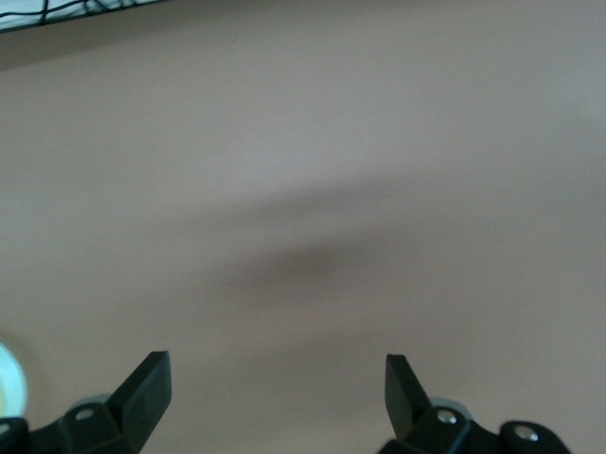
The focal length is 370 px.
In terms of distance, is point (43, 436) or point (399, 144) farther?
point (399, 144)

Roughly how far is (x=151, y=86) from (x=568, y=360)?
672mm

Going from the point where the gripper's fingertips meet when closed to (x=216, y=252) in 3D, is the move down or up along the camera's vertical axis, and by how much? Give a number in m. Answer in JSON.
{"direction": "up", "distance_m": 0.029}

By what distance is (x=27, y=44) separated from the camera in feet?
1.47

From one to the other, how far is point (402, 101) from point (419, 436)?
43.4 cm

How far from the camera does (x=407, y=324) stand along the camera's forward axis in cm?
50.0

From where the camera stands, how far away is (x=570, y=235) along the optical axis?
0.49 meters

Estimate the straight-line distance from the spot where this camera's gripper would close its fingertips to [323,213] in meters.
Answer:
0.33

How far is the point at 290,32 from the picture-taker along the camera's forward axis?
44.8 centimetres

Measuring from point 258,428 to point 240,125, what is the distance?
421mm

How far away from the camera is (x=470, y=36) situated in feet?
1.48

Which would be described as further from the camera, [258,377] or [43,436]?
[258,377]

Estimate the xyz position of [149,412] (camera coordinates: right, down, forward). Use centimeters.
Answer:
(-5.6, 6.6, 12.9)

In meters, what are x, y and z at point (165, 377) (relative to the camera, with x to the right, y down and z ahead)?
(-0.056, 0.060, 0.146)

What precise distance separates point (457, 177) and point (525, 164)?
0.09 m

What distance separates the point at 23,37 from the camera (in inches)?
17.59

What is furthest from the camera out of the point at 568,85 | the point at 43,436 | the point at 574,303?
the point at 574,303

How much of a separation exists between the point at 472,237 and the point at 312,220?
213 mm

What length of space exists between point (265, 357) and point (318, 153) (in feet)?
0.93

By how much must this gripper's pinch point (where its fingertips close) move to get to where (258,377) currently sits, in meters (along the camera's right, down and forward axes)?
(-0.055, 0.148, 0.345)

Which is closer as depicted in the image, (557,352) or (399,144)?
(399,144)

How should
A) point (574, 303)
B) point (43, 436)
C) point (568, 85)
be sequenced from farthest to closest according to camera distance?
point (574, 303) → point (568, 85) → point (43, 436)

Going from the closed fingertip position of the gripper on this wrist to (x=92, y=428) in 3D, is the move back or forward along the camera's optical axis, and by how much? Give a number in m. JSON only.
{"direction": "back", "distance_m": 0.065}

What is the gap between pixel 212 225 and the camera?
1.572 ft

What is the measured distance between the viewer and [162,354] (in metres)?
0.14

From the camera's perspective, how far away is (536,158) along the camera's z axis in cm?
47.3

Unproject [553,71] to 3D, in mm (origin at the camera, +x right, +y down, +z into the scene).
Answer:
(313, -199, 458)
